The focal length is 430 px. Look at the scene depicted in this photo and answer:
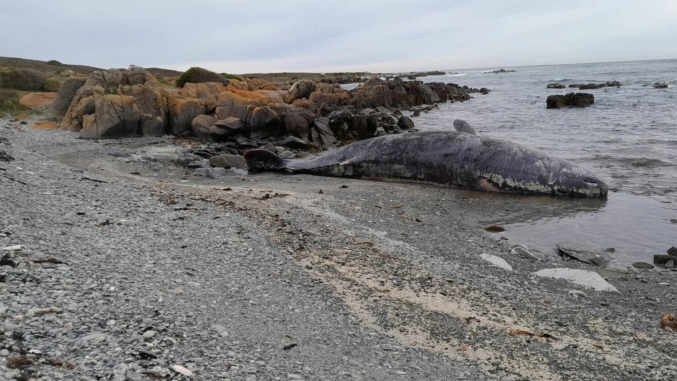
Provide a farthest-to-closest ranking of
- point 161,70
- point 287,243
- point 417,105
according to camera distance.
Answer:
point 161,70
point 417,105
point 287,243

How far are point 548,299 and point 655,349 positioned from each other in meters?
1.04

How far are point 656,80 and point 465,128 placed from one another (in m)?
51.8

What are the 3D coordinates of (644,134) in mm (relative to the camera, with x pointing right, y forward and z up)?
(11014, 15456, 2006)

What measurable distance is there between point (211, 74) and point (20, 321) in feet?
93.2

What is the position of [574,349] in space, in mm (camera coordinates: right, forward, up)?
(1898, 3451, -1278)

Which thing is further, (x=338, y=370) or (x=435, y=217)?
(x=435, y=217)

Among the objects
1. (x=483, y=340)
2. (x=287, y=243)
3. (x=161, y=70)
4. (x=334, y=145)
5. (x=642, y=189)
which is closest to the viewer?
(x=483, y=340)

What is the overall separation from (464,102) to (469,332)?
37638mm

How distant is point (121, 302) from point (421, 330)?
2400mm

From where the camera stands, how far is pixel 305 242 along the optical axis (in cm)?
548

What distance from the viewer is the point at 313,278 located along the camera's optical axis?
444 cm

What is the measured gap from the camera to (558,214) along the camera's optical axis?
24.9 ft

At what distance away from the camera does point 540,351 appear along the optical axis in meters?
3.40

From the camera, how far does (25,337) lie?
2650 mm

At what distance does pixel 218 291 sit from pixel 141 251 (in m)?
1.19

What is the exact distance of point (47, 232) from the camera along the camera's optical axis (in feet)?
14.7

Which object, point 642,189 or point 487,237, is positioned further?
point 642,189

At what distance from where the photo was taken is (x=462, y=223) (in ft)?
23.4

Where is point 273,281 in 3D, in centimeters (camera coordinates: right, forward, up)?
(-64, 426, -89)

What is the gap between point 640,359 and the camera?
11.0 feet

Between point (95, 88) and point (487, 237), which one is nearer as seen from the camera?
point (487, 237)

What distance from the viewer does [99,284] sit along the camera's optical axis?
3535 millimetres
